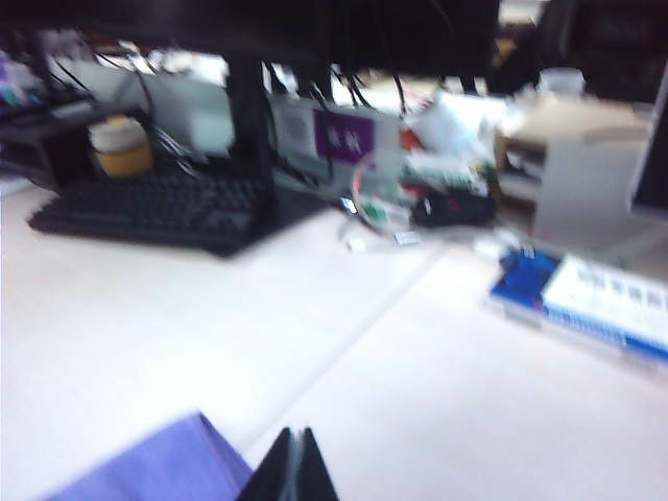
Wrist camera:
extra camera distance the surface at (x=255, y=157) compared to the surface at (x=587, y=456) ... 35.2 cm
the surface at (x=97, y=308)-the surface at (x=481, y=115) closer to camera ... The surface at (x=97, y=308)
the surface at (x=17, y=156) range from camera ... 85.3 cm
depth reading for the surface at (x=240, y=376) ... 46.7 cm
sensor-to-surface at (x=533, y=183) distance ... 63.6 cm
